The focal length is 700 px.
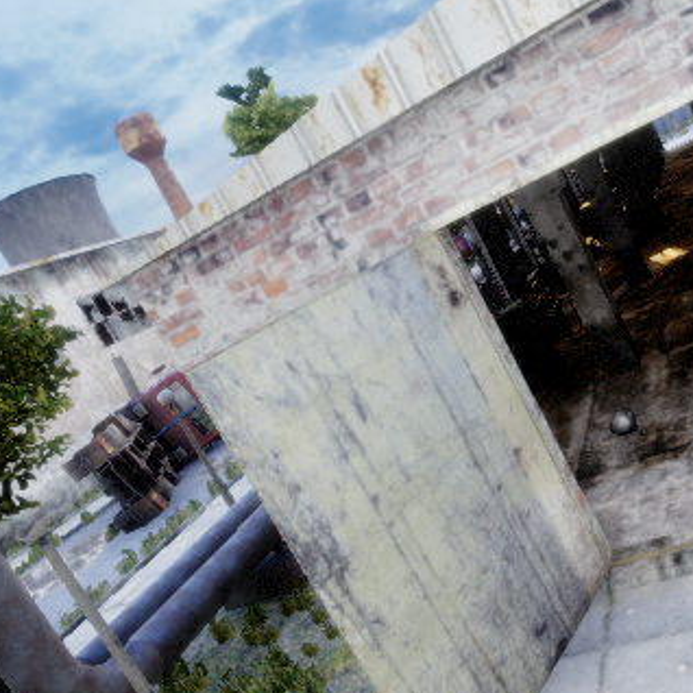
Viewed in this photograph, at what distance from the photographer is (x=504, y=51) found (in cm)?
540

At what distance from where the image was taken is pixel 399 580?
17.4 ft

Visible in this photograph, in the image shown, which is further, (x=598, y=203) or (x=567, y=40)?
(x=598, y=203)

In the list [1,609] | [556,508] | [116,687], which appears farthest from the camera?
[116,687]

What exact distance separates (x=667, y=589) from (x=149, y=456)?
19.7m

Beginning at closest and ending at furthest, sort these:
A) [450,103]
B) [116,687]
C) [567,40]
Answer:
1. [567,40]
2. [450,103]
3. [116,687]

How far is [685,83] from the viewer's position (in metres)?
5.10

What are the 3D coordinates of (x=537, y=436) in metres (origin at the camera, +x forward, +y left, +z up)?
(6.57, -1.87, -0.87)

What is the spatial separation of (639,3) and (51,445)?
9.09 m

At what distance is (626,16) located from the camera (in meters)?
5.13

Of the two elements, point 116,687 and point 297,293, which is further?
point 116,687

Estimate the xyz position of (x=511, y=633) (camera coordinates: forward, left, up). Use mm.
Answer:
(5817, -1420, -2417)

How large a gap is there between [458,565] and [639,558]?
230 centimetres

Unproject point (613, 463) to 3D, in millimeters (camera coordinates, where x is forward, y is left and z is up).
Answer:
(8850, -3576, -1550)

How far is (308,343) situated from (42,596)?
1762cm

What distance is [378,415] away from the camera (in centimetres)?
551

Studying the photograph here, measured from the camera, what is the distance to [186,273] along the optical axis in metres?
7.83

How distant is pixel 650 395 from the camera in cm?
1014

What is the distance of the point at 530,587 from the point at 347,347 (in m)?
2.74

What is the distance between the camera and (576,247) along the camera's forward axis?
11.2 m

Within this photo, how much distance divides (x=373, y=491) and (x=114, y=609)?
11912mm

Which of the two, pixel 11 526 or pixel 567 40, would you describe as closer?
pixel 567 40

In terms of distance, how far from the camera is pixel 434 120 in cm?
609
